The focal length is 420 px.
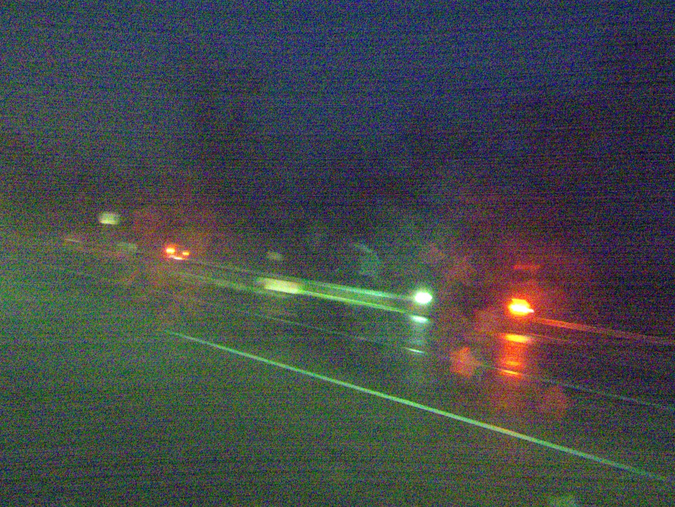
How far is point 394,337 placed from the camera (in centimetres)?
966

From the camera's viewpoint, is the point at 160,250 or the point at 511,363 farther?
the point at 160,250

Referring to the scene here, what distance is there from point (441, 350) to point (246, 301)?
8.09 meters

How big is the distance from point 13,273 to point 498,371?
14056mm

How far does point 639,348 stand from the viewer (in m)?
21.1

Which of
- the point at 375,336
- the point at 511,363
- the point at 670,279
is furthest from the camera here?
the point at 670,279

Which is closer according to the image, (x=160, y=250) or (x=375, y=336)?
(x=375, y=336)

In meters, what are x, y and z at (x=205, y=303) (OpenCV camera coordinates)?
(-3.90, 1.41, 11.99)

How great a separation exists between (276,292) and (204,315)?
18.8 feet

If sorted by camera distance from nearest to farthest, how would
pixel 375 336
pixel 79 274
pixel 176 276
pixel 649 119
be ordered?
pixel 649 119 → pixel 375 336 → pixel 79 274 → pixel 176 276

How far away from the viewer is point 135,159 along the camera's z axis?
26.7m

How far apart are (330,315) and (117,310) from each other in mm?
6528

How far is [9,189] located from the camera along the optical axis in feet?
97.4

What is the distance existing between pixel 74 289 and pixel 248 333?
5650 mm

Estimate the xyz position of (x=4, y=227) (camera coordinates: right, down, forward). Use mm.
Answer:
(-24904, -1844, 29779)

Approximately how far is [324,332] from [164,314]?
143 inches

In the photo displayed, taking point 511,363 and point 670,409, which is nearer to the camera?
point 670,409

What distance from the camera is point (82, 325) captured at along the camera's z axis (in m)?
6.78

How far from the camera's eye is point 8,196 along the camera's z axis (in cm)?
2968

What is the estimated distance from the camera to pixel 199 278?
17.8 meters

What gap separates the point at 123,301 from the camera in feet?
32.2

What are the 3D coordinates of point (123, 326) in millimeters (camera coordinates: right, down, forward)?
(-3795, 1254, 7144)

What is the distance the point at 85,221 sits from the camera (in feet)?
83.9
